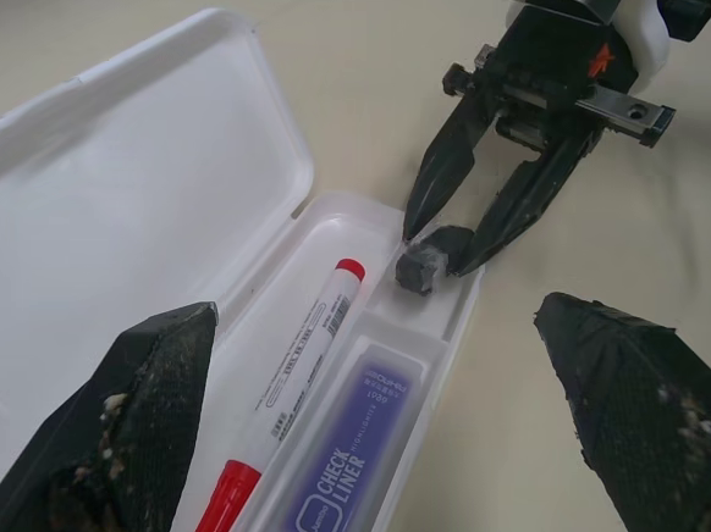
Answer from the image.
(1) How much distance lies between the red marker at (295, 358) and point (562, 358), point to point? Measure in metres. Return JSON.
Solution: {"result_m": 0.113}
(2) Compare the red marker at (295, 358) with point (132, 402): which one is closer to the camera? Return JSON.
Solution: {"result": "point (132, 402)"}
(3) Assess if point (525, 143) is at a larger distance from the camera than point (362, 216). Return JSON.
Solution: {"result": false}
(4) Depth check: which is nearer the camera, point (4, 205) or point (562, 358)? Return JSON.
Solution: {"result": "point (562, 358)"}
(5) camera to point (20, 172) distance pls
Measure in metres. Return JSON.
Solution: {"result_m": 0.135}
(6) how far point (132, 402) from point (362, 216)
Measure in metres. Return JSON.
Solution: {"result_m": 0.200}
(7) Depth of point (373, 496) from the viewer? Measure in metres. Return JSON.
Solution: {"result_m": 0.154}
